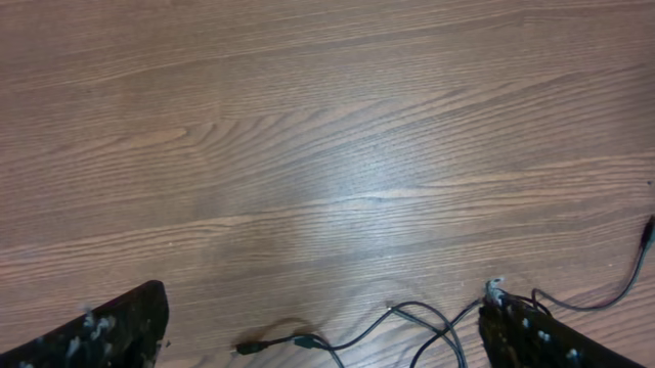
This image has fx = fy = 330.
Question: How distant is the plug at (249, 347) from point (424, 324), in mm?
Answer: Approximately 216 mm.

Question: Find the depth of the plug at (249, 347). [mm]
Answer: 400 mm.

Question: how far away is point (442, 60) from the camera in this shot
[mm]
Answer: Its depth is about 455 mm.

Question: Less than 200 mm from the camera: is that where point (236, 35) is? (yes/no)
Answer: No.

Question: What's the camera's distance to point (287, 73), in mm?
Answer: Point (287, 73) sits about 447 mm away.

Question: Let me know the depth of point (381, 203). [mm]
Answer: Estimated at 428 mm.

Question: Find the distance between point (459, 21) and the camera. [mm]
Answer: Around 464 mm.

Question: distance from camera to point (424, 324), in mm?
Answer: Point (424, 324) sits about 411 mm away.

